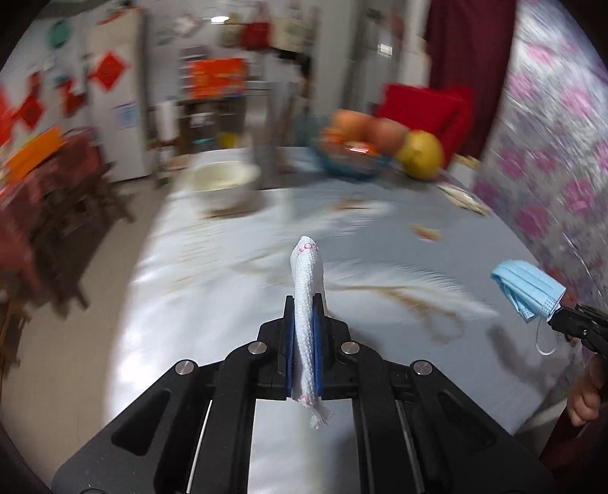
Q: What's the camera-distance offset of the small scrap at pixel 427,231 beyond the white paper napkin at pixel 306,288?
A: Approx. 24.4 cm
